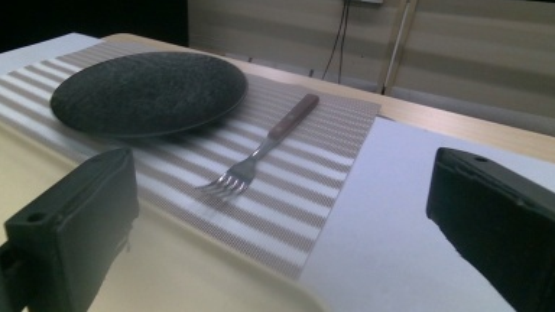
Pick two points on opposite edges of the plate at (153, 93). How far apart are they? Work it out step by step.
Actual span ~ 20.0 cm
Opposite edges: (50, 103), (246, 85)
Span in the image = sqrt((246 - 50)**2 + (103 - 85)**2) = 197 px
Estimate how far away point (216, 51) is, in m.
1.685
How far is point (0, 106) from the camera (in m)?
0.348
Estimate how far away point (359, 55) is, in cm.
139.8
